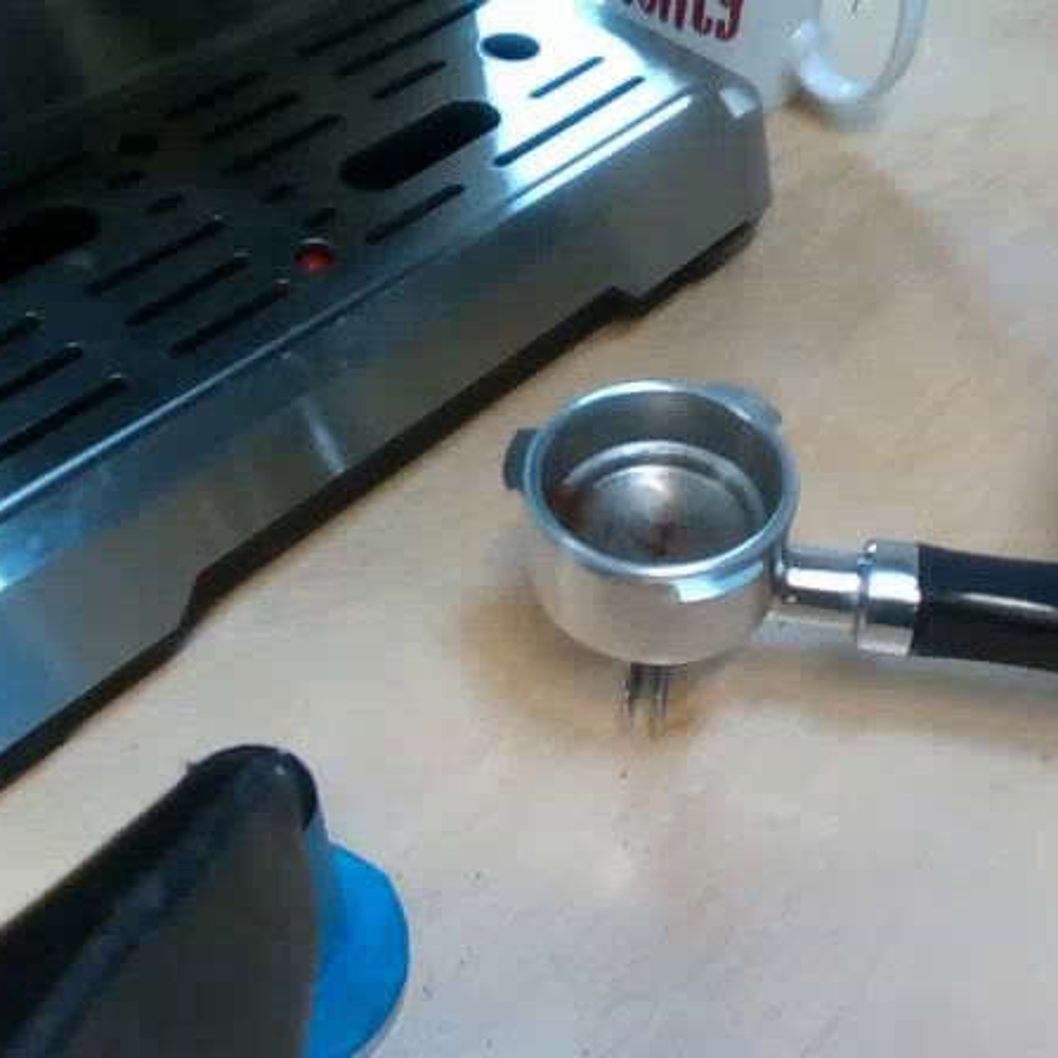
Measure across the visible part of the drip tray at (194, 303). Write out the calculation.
Real size ≈ 13.1 cm
Edge pixels: (68, 109), (348, 493)
Apparent size = √((348 − 68)² + (493 − 109)²) = 475 px
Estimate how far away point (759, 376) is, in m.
0.438
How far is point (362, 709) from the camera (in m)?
0.344
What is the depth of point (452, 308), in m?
0.371
